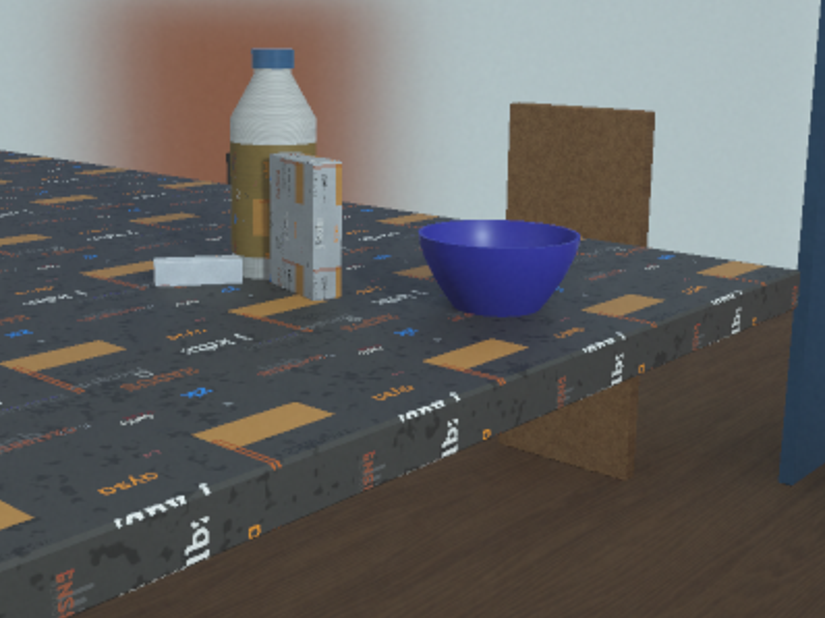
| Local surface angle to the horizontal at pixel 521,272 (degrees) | 68 |
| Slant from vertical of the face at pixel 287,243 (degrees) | 0 |
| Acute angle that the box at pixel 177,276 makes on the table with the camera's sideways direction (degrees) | 16 |
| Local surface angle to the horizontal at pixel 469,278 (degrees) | 64 |
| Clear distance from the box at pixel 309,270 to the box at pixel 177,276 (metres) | 0.019 |
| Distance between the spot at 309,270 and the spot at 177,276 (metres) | 0.099 |
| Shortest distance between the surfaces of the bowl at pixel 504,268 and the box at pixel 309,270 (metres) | 0.051 |
